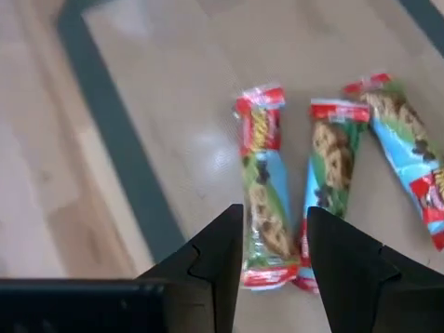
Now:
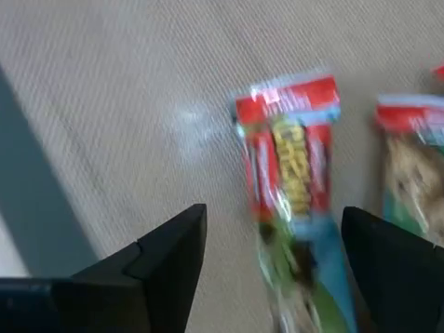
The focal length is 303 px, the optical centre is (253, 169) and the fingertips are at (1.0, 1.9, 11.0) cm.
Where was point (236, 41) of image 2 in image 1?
[232, 64]
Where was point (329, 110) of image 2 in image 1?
[279, 103]
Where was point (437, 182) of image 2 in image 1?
[335, 140]
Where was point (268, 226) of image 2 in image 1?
[246, 157]
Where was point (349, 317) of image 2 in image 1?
[284, 201]
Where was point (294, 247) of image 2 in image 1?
[258, 166]
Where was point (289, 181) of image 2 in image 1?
[257, 135]
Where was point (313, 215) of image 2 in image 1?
[268, 149]
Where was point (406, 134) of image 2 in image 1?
[323, 118]
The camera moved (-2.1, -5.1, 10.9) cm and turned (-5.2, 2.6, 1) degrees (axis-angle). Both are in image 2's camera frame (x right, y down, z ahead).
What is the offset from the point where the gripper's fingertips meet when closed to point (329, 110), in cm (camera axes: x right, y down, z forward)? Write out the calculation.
Same point in image 1: (279, 103)
Lens distortion: small
With the camera's turn undone = (279, 103) rotated by (5.2, -2.6, -1) degrees = (264, 73)
Shift in x = 264 - 329 = -65 px
Pixels from centre = 264 - 253 = 11 px
Depth = (focal length * move right - pixels from centre * move ahead) / shift = (303 * (-2.1) - 11 * 10.9) / (-65) = (-636.3 - 119.9) / (-65) = -756.2 / (-65) = 11.6 cm
Right of the camera = (x - centre x) * depth / focal length = (329 - 253) * 11.6 / 303 = 2.9 cm
Down from the camera = (y - centre y) * depth / focal length = (110 - 169) * 11.6 / 303 = -2.3 cm
From the fingertips = (right, down, depth) - fingertips = (2.9, -2.3, 11.6) - (1.0, 1.9, 11.0) = (1.9, -4.2, 0.6) cm
Between the fingers? no
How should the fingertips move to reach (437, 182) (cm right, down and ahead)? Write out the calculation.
Same point in image 1: (335, 140)
Lens distortion: small
With the camera's turn undone = (335, 140) rotated by (5.2, -2.6, -1) degrees = (321, 111)
Shift in x = 321 - 437 = -116 px
Pixels from centre = 321 - 253 = 68 px
Depth = (focal length * move right - pixels from centre * move ahead) / shift = (303 * (-2.1) - 68 * 10.9) / (-116) = (-636.3 - 741.2) / (-116) = -1377.5 / (-116) = 11.9 cm
Right of the camera = (x - centre x) * depth / focal length = (437 - 253) * 11.9 / 303 = 7.2 cm
Down from the camera = (y - centre y) * depth / focal length = (182 - 169) * 11.9 / 303 = 0.5 cm
From the fingertips = (right, down, depth) - fingertips = (7.2, 0.5, 11.9) - (1.0, 1.9, 11.0) = (6.2, -1.4, 0.9) cm
Between the fingers? no
